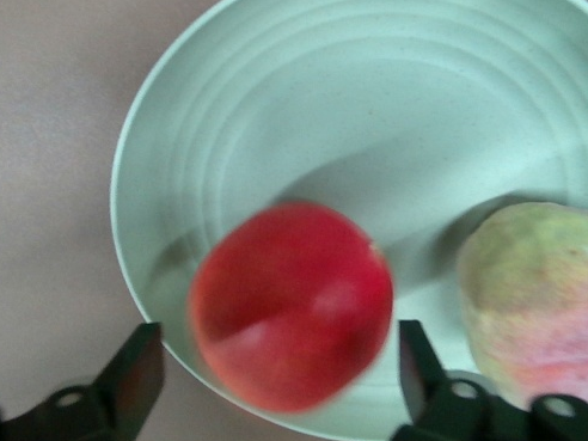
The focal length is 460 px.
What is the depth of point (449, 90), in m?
0.186
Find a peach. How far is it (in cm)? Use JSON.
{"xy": [559, 304], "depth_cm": 15.1}
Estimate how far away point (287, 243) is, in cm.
17.0
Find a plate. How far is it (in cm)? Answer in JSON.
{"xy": [404, 84], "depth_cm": 18.7}
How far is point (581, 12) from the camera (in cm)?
15.8
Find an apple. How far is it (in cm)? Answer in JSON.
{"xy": [291, 304], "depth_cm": 15.9}
